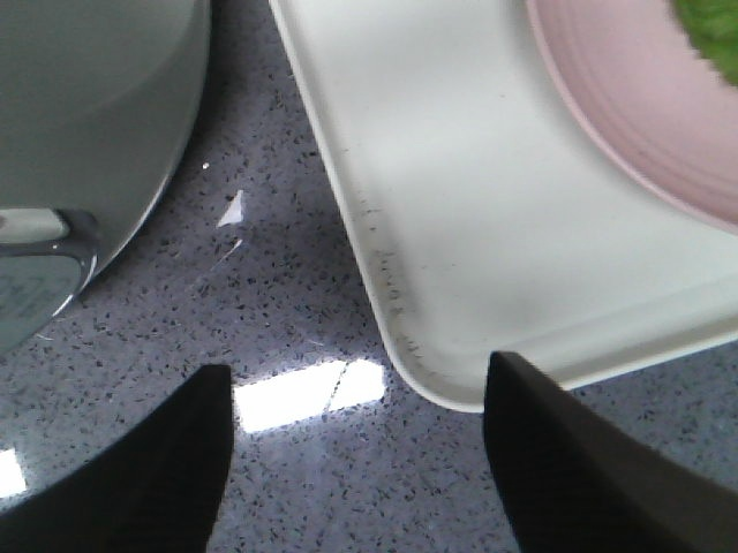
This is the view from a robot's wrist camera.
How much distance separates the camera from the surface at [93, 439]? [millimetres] Estimated at 238 mm.
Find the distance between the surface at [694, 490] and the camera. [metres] Roughly 0.072 m.
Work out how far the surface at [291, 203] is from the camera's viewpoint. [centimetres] The camera is 22.5 cm from the surface at [291, 203].
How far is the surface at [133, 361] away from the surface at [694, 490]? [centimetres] I get 21.2 cm.
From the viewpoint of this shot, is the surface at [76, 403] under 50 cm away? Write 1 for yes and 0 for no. 1
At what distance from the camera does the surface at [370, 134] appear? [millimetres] It's about 220 mm away.
